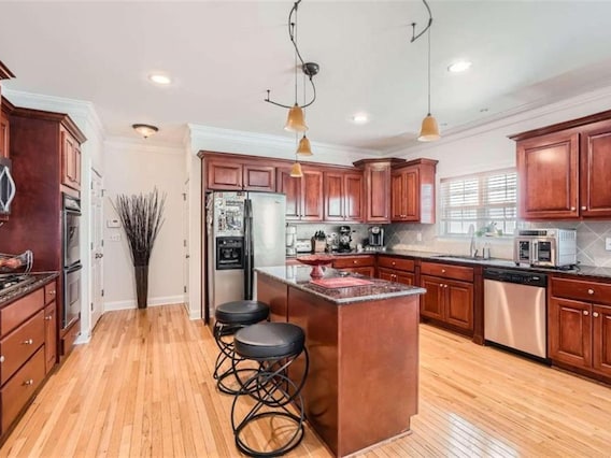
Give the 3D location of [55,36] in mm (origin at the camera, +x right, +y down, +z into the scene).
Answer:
(-1790, -1387, 2431)

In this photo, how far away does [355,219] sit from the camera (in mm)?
5516

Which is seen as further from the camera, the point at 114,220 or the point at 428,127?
the point at 114,220

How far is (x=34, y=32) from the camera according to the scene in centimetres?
240

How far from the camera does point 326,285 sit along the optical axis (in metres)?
2.18

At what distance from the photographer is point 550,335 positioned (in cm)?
296

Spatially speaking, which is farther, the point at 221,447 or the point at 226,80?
the point at 226,80

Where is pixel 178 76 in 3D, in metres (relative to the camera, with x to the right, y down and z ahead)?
(-1.15, -1.38, 3.03)

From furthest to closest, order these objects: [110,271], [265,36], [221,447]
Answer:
1. [110,271]
2. [265,36]
3. [221,447]

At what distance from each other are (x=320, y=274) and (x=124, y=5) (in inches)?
84.7

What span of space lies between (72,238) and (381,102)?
11.8 feet

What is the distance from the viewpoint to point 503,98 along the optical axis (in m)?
3.38

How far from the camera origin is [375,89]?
10.7 ft

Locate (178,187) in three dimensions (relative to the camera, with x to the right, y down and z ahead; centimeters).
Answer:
(-212, -69, 558)

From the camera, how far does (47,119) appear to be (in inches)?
121

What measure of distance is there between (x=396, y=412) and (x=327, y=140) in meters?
4.18

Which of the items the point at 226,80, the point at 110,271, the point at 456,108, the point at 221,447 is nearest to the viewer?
the point at 221,447

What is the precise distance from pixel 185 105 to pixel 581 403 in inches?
180

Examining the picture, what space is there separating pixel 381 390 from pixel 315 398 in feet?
1.41

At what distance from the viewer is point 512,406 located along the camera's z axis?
7.68ft

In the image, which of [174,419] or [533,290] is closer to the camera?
[174,419]

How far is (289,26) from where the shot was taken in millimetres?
2228

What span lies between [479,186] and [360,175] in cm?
187
